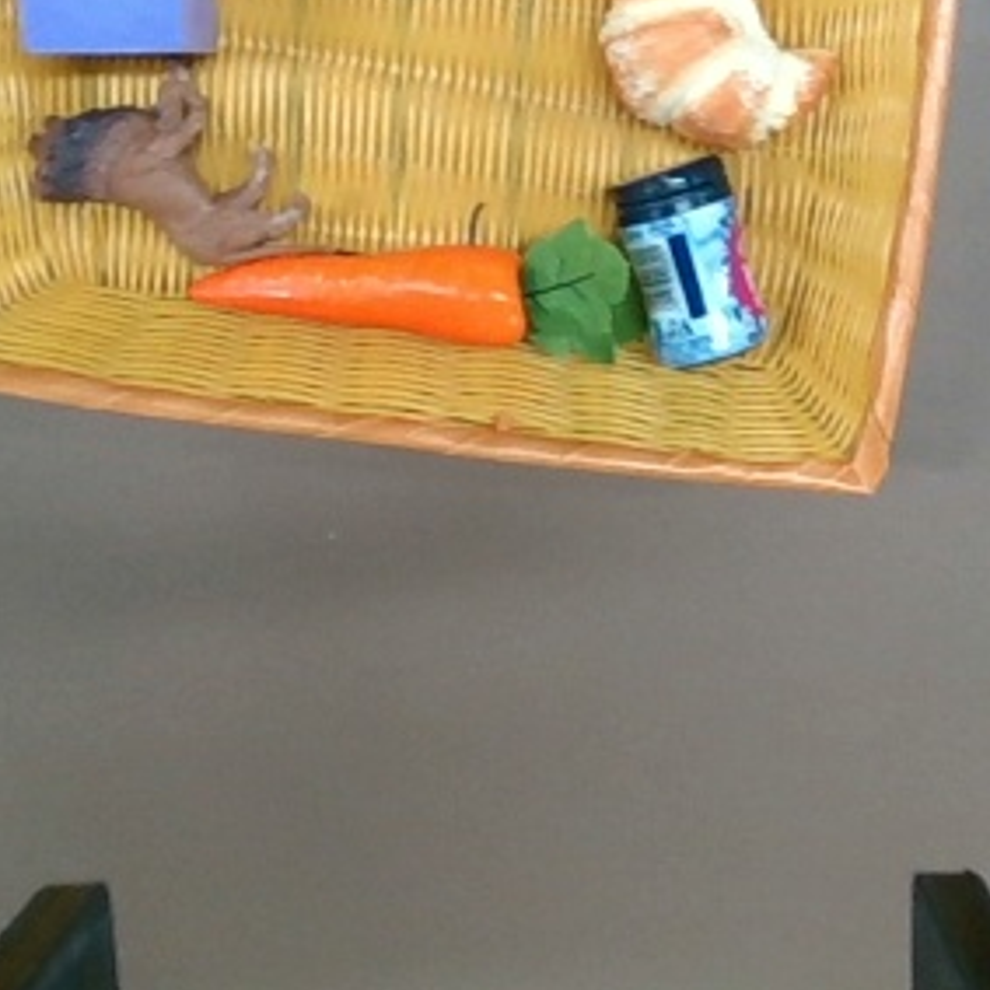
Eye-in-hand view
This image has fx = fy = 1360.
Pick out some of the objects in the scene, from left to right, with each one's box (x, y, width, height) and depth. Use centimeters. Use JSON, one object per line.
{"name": "brown toy animal", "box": [28, 66, 283, 200], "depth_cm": 53.9}
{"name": "orange toy carrot", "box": [189, 245, 339, 101], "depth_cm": 54.7}

